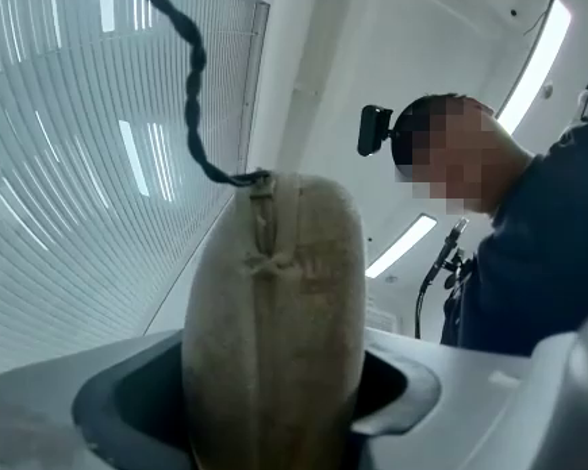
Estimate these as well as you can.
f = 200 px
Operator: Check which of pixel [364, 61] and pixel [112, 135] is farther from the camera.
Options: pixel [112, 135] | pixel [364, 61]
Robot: pixel [364, 61]
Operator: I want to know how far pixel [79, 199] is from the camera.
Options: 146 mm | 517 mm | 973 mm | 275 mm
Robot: 275 mm
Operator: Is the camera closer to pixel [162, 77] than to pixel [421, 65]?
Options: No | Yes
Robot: Yes
